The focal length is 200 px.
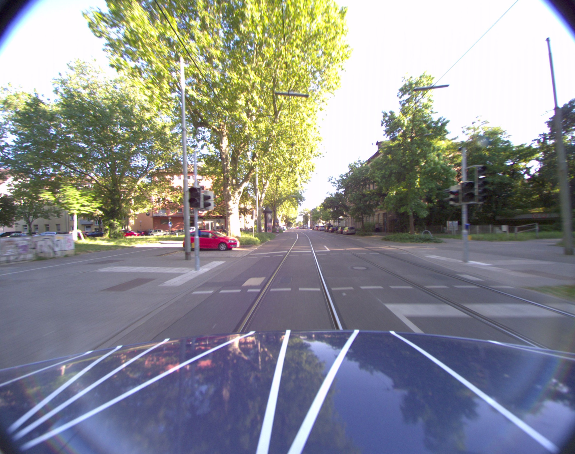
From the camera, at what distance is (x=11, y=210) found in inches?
1154

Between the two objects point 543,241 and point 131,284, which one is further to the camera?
point 543,241

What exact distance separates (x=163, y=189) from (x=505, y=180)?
149 feet

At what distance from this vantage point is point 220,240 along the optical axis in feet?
45.9

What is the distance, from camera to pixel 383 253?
10.9 meters

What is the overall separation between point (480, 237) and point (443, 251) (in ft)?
27.1

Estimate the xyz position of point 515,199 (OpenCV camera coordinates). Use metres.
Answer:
(32.87, -4.26, 29.26)

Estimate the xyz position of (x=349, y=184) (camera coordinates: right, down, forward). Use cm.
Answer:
(936, -678, 3079)

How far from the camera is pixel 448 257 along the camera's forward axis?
953cm

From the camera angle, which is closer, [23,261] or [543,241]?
[23,261]

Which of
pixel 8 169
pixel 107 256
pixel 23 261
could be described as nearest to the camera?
pixel 23 261

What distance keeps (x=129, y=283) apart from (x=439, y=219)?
3519 cm

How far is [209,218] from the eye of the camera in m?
48.4

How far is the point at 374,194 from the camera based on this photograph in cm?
2832

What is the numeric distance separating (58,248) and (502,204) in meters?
46.2

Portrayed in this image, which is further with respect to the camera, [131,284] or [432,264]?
[432,264]

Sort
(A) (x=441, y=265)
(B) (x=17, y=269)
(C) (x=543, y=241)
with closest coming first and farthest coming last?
(A) (x=441, y=265), (B) (x=17, y=269), (C) (x=543, y=241)

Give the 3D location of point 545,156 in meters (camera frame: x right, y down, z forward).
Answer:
(34.77, -9.84, 27.29)

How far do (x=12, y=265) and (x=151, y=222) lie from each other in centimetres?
5851

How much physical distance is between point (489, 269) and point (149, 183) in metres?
40.5

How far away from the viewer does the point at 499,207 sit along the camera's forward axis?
28578 mm

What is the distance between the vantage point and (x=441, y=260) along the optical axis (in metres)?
8.82

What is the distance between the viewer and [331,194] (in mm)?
45175
